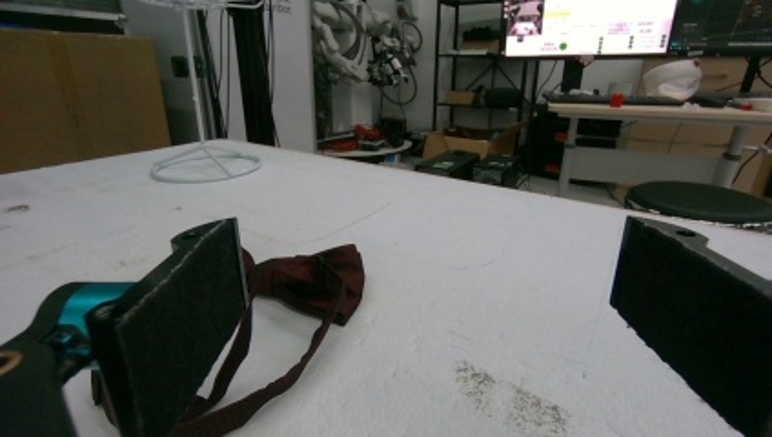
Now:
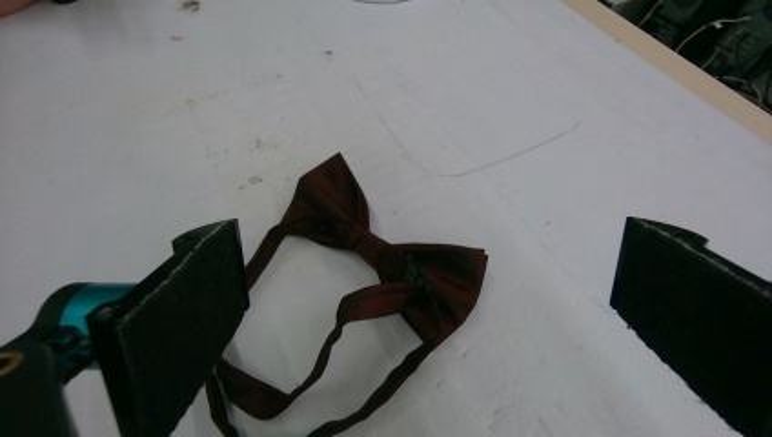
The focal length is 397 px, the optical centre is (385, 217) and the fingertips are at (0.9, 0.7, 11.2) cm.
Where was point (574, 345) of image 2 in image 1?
[449, 289]
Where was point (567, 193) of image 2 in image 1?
[401, 230]
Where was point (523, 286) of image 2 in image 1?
[397, 275]
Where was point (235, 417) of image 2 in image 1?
out of view
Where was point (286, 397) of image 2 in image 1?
[209, 396]
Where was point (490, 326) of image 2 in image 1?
[384, 300]
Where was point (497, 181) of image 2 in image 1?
[349, 235]
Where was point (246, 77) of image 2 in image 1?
[97, 233]
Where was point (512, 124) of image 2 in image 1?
[345, 211]
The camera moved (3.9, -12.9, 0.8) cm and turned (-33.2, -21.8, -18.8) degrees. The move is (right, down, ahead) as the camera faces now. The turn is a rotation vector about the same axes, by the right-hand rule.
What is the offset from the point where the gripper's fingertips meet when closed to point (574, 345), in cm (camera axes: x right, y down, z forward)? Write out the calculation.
In image 1: (449, 289)
Lens distortion: small
With the camera's turn undone = (449, 289) rotated by (33.2, 21.8, 18.8) degrees = (642, 95)
Parallax in y = 95 - 345 = -250 px
Pixels from centre = 95 - 217 = -122 px
Depth = (focal length × move down - pixels from centre × move ahead) / parallax = (397 × (-12.9) - (-122) × 0.8) / (-250) = (-5121.3 - (-97.6)) / (-250) = -5023.7 / (-250) = 20.1 cm
Right of the camera = (x - centre x) × depth / focal length = (574 - 385) × 20.1 / 397 = 9.6 cm
Down from the camera = (y - centre y) × depth / focal length = (345 - 217) × 20.1 / 397 = 6.5 cm
From the fingertips = (right, down, depth) - fingertips = (9.6, 6.5, 20.1) - (0.9, 0.7, 11.2) = (8.7, 5.8, 8.9) cm
Is that point where the fingertips would close? no
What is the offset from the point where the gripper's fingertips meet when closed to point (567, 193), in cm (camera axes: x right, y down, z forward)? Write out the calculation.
In image 1: (401, 230)
Lens distortion: small
With the camera's turn undone = (401, 230) rotated by (33.2, 21.8, 18.8) degrees = (621, 2)
Parallax in y = 2 - 193 = -191 px
Pixels from centre = 2 - 217 = -215 px
Depth = (focal length × move down - pixels from centre × move ahead) / parallax = (397 × (-12.9) - (-215) × 0.8) / (-191) = (-5121.3 - (-172)) / (-191) = -4949.3 / (-191) = 25.9 cm
Right of the camera = (x - centre x) × depth / focal length = (567 - 385) × 25.9 / 397 = 11.9 cm
Down from the camera = (y - centre y) × depth / focal length = (193 - 217) × 25.9 / 397 = -1.6 cm
From the fingertips = (right, down, depth) - fingertips = (11.9, -1.6, 25.9) - (0.9, 0.7, 11.2) = (11.0, -2.3, 14.7) cm
Is that point where the fingertips would close? no
